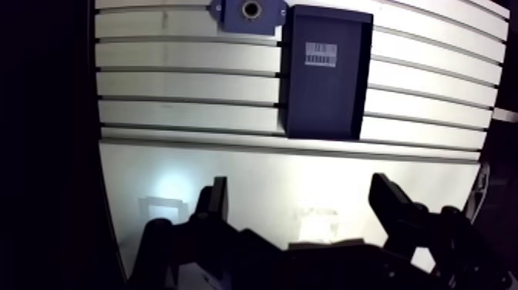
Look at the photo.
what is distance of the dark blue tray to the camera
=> 17.1 in
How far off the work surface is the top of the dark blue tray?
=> 1.3 in
